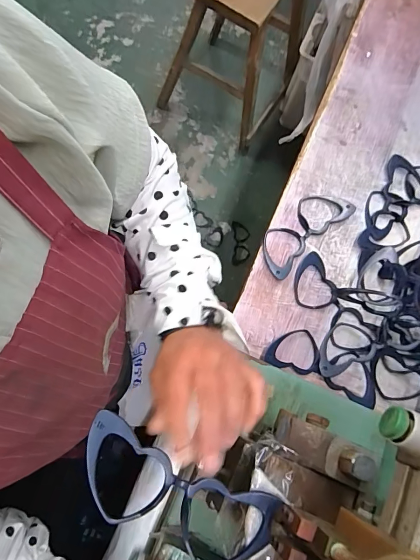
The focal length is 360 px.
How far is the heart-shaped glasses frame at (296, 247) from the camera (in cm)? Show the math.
Edges: (271, 275), (349, 202)
Real size ≈ 14.6 cm
Size in pixels = √((349 − 271)² + (275 − 202)²) = 107 px
Depth = focal length × real size ÷ size in pixels = 360 × 14.6 ÷ 107 = 49.1 cm
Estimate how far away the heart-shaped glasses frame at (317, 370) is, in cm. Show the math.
Edges: (265, 349), (375, 398)
Real size ≈ 15.4 cm
Size in pixels = √((375 − 265)² + (398 − 349)²) = 120 px
Depth = focal length × real size ÷ size in pixels = 360 × 15.4 ÷ 120 = 46.2 cm
